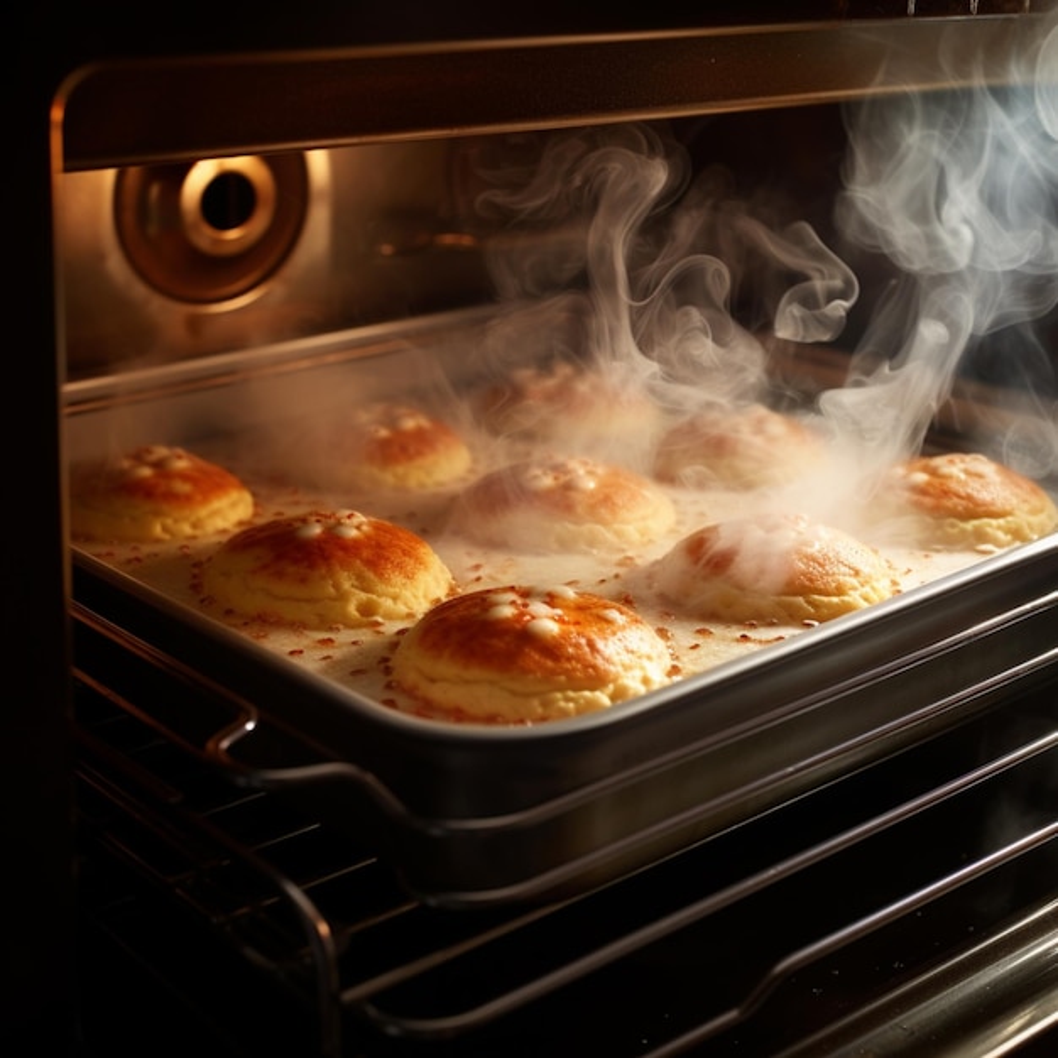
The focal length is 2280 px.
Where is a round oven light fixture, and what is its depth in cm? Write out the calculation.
Location: (212, 223)
Opposite edges: (120, 240), (306, 203)
Apparent span = √((306 − 120)² + (240 − 203)²) = 190 px
Physical span ≈ 8.1 cm
Distance from the camera = focal length × physical span ÷ apparent span = 2280 × 8.1 ÷ 190 = 97.2 cm
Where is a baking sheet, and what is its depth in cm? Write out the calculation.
Location: (482, 570)
Opposite edges: (76, 543), (982, 556)
Apparent span = √((982 − 76)² + (556 − 543)²) = 906 px
Physical span ≈ 34.8 cm
Distance from the camera = focal length × physical span ÷ apparent span = 2280 × 34.8 ÷ 906 = 87.6 cm
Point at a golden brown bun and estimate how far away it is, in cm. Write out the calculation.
Location: (528, 654)
Opposite edges: (396, 661), (666, 651)
Apparent span = √((666 − 396)² + (661 − 651)²) = 270 px
Physical span ≈ 9.0 cm
Distance from the camera = focal length × physical span ÷ apparent span = 2280 × 9.0 ÷ 270 = 76.0 cm
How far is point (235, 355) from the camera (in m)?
1.002
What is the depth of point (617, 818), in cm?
71.3
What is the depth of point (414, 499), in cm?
95.5
